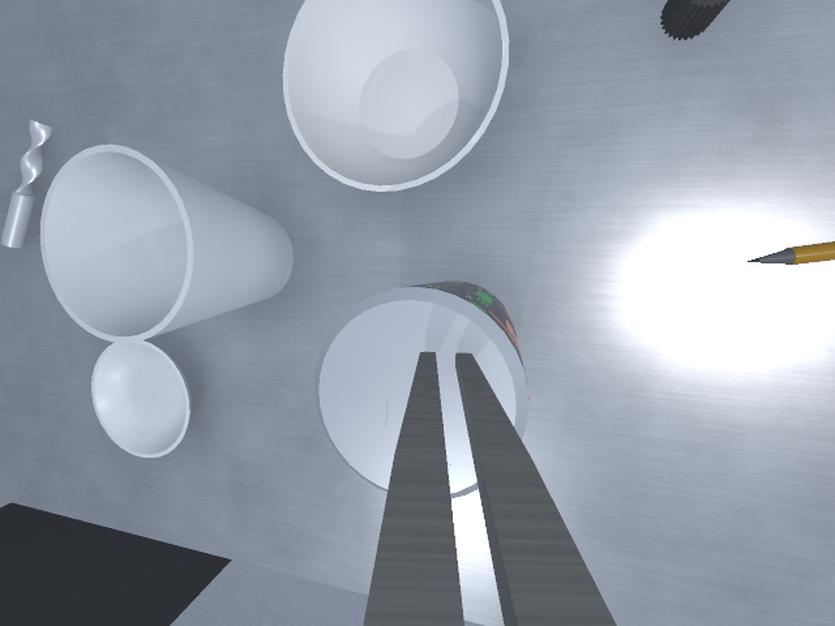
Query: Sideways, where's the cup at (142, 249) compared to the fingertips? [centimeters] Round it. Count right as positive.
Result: -17
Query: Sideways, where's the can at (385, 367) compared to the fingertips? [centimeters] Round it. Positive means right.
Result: -2
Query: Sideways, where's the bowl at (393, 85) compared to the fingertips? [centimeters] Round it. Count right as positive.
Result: -2
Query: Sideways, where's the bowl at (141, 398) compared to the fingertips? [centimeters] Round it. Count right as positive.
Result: -23
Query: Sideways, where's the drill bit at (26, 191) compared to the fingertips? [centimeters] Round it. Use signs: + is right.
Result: -32
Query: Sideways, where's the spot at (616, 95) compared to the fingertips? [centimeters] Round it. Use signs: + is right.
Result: 10
